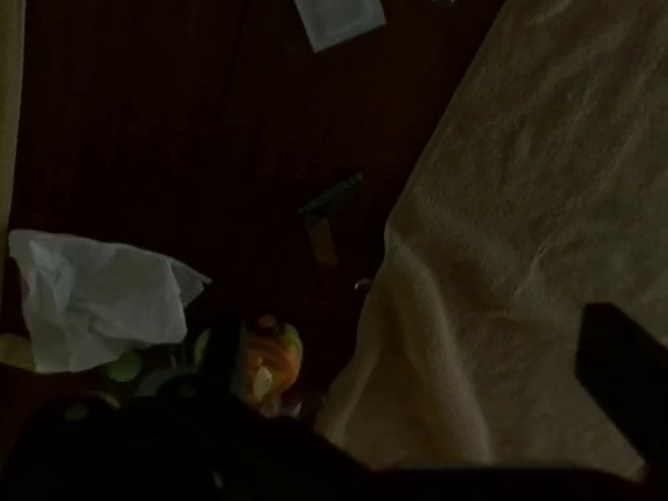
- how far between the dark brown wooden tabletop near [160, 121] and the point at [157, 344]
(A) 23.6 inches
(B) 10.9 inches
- B
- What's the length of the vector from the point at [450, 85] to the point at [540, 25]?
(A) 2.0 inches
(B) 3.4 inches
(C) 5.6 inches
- B
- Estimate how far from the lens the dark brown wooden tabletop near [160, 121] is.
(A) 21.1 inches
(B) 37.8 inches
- A
